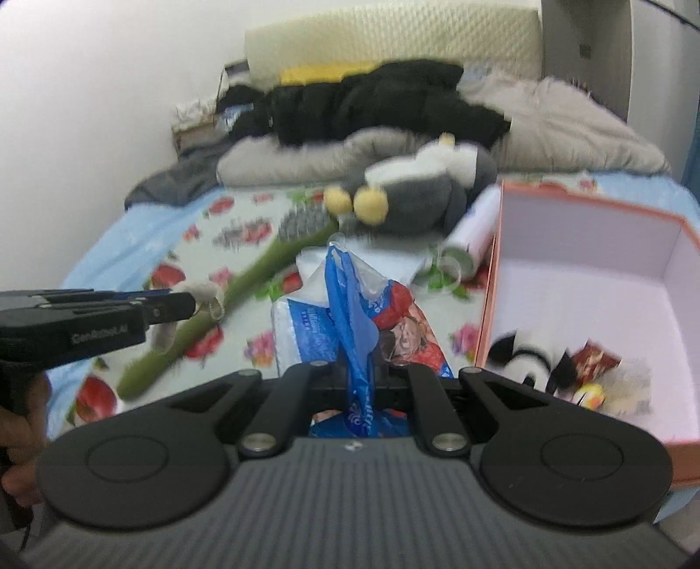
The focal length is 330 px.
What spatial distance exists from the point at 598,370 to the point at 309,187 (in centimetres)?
65.0

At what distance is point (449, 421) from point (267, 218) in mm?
618

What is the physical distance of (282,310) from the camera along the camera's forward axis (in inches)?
7.59

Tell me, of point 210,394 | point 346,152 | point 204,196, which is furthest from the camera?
point 204,196

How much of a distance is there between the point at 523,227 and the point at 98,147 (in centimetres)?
172.5

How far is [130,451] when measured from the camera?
0.157ft

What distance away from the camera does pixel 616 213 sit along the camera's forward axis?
334 mm

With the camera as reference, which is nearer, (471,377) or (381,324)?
(471,377)

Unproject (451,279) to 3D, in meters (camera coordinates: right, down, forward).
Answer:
(0.135, 0.011, 0.444)

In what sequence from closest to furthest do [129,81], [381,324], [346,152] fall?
[381,324]
[346,152]
[129,81]

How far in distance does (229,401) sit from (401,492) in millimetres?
51

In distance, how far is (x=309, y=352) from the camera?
173mm

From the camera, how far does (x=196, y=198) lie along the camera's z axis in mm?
784

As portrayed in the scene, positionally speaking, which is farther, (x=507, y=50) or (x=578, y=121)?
(x=507, y=50)

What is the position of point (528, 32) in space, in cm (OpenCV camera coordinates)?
(103.9, -143.6, 133.5)

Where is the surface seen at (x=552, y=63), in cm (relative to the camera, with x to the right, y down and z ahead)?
(123.5, -130.4, 143.3)

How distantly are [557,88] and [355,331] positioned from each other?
1.336 m

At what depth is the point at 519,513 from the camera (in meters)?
0.038

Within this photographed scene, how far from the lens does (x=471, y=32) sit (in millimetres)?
1413

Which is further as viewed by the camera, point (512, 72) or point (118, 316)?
point (512, 72)

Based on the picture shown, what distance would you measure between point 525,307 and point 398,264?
7.02 inches

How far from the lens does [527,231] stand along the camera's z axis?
1.355ft

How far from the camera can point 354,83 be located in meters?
0.796
